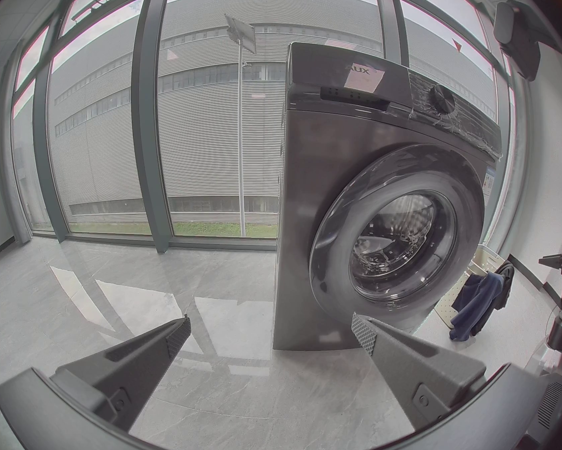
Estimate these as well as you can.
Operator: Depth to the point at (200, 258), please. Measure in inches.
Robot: About 40.9 inches.
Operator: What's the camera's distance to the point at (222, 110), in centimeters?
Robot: About 84.9 centimeters.
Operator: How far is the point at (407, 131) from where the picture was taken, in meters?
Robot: About 0.249 meters.
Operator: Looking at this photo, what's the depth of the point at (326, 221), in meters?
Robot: About 0.293 meters.
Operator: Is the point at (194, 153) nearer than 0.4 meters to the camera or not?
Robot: No.
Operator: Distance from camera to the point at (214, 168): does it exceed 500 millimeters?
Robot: Yes.
